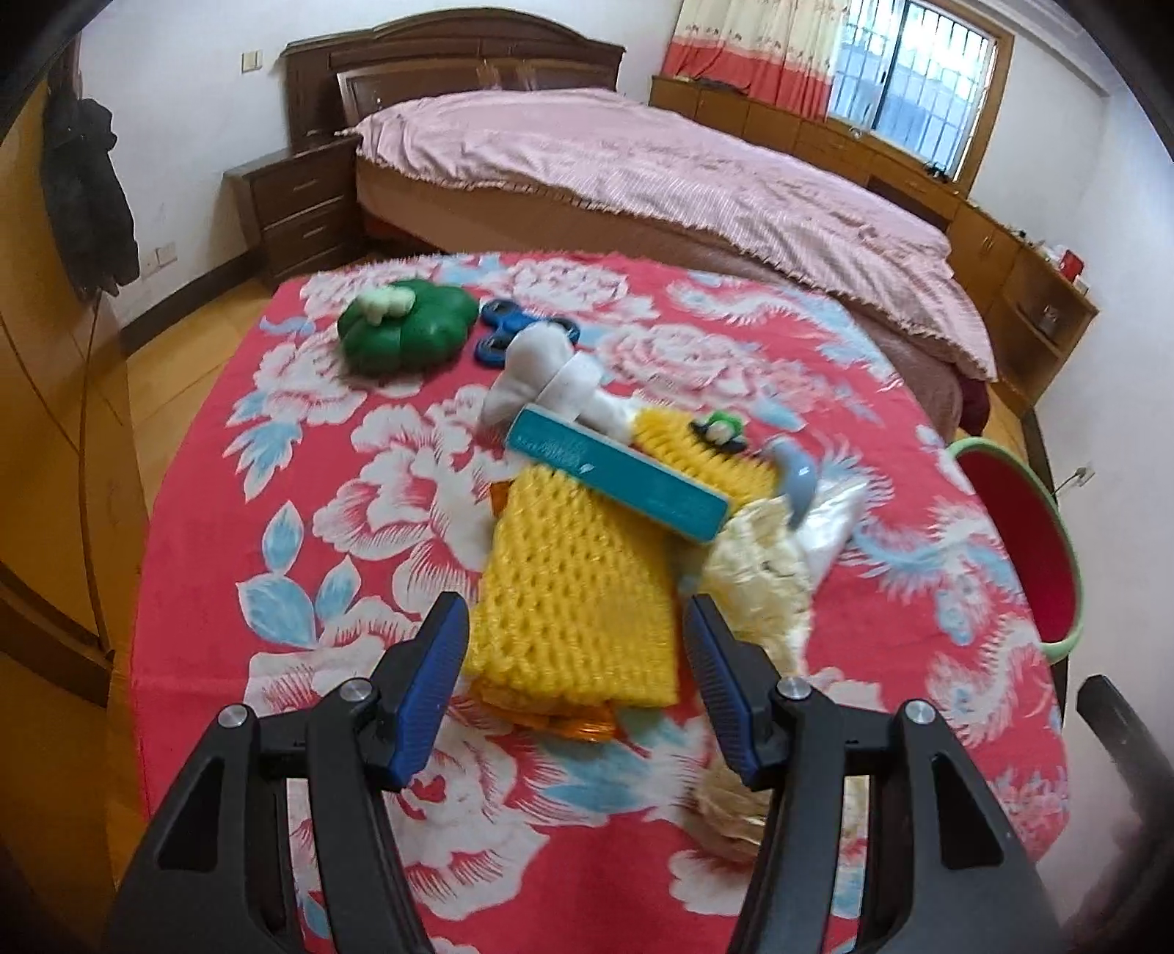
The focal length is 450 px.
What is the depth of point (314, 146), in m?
1.030
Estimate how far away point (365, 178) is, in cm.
115.2
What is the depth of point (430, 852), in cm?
11.4
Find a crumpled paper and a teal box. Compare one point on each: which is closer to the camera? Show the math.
Crumpled paper: pixel (764, 580), depth ≈ 13.9 cm
Teal box: pixel (621, 478), depth ≈ 16.6 cm
Depths: 13.9 < 16.6
Closer to the camera: crumpled paper
